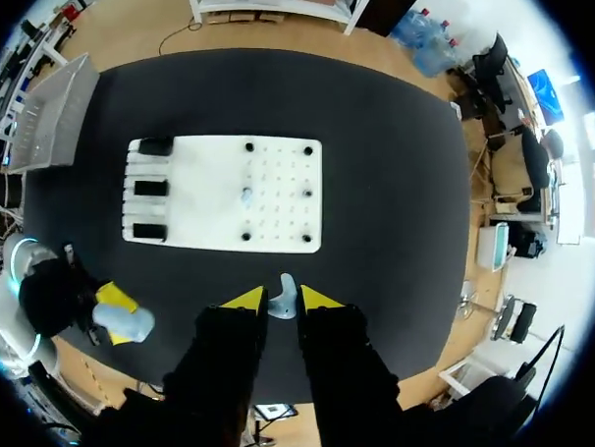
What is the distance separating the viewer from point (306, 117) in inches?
10.96

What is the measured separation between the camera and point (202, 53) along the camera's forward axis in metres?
0.243

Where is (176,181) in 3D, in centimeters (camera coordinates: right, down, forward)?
(-16.6, -5.7, 24.6)

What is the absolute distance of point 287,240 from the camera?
0.277 m

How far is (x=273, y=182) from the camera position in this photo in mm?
270

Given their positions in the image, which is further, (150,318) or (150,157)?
(150,157)

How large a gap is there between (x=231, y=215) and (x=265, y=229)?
49mm

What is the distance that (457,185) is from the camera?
340 mm

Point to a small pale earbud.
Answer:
(282, 299)

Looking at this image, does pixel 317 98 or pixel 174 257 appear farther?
pixel 317 98

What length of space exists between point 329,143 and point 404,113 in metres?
0.176

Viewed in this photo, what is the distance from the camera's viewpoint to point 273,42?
979 millimetres

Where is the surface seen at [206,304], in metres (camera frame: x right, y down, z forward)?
(-0.131, 0.119, 0.267)

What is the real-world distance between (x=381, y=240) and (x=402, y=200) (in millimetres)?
75

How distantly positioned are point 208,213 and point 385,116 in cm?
32.3

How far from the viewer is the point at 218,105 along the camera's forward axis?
25.6 centimetres

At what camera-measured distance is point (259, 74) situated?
0.863ft

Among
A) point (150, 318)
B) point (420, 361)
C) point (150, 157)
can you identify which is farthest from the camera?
point (420, 361)
